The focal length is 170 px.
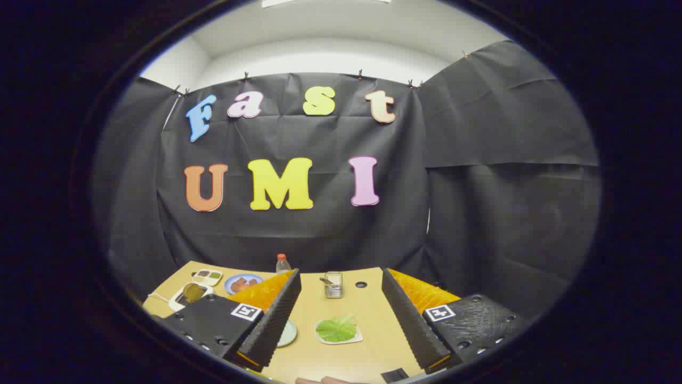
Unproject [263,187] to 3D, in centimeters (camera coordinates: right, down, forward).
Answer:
(-44.8, -4.8, 85.5)

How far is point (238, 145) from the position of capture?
0.805m

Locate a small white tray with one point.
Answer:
(356,338)

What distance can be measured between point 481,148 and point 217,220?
1.442m

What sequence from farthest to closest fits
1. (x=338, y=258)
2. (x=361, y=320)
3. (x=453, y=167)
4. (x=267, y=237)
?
(x=338, y=258)
(x=267, y=237)
(x=453, y=167)
(x=361, y=320)

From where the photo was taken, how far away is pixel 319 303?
0.540m

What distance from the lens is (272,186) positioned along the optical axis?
86.7 cm

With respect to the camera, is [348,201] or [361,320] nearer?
[361,320]

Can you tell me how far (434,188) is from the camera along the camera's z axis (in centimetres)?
90.4

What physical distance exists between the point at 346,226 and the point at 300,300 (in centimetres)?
52.2

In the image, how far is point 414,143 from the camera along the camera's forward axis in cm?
93.3

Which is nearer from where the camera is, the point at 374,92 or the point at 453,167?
the point at 453,167

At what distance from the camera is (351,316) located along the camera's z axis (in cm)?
46.3

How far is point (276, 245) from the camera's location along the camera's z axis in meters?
0.871

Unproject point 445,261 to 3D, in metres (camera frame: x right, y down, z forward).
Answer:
(0.556, 0.425, 0.770)

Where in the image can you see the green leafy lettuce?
(337, 328)

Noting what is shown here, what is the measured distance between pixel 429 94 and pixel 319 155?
84.4 centimetres

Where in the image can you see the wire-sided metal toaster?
(333, 284)

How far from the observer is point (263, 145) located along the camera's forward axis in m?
0.839

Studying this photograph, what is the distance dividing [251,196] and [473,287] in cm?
130.0
